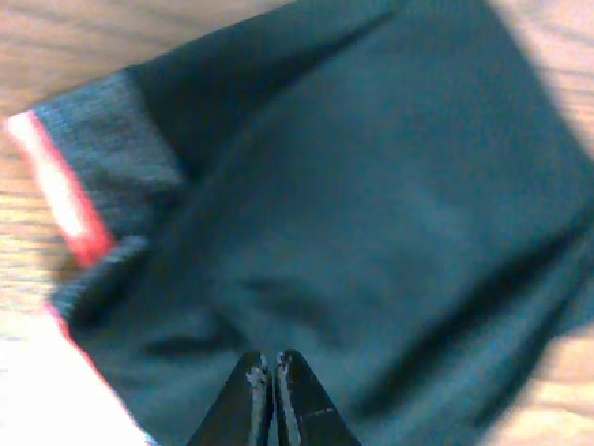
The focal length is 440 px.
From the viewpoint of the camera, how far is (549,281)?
8.82 inches

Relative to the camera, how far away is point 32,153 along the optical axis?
158 mm

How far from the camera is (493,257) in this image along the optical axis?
0.721 ft

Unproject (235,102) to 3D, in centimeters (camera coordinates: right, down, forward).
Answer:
(-2.6, -5.1, 18.5)

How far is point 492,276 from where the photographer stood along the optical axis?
0.218 metres

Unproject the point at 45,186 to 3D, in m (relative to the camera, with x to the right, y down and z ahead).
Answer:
(-0.101, -0.015, 0.172)

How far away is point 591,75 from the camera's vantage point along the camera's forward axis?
0.286 meters

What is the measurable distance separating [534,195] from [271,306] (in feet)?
0.511

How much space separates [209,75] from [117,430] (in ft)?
0.498

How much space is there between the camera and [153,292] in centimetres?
15.7

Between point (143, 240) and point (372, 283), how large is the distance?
3.79 inches

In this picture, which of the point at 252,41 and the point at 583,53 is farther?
the point at 583,53

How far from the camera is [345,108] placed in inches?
7.86

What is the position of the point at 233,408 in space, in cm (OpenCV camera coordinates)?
(-1.0, 2.9, 6.9)

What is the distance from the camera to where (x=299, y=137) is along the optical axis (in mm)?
189

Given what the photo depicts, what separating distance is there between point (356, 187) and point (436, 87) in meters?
0.070

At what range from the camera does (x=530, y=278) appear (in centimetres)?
22.2

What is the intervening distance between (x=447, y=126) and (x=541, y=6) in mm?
127

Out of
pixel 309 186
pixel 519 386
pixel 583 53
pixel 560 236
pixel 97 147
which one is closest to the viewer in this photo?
pixel 97 147

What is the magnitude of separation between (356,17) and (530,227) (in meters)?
0.138

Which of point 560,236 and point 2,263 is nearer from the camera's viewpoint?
point 2,263

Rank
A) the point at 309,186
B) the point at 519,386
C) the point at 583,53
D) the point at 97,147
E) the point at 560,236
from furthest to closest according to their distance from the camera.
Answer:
the point at 583,53 → the point at 560,236 → the point at 519,386 → the point at 309,186 → the point at 97,147

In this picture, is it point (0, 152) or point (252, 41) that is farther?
point (252, 41)
